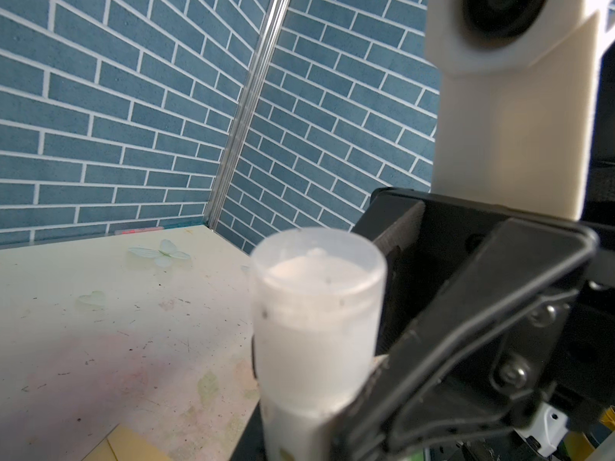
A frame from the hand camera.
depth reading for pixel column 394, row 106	24.6 inches.
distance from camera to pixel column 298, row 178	28.8 inches.
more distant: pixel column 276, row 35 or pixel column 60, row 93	Pixel column 276, row 35.
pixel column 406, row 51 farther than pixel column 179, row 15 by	3.9 inches.
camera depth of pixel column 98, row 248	19.3 inches.
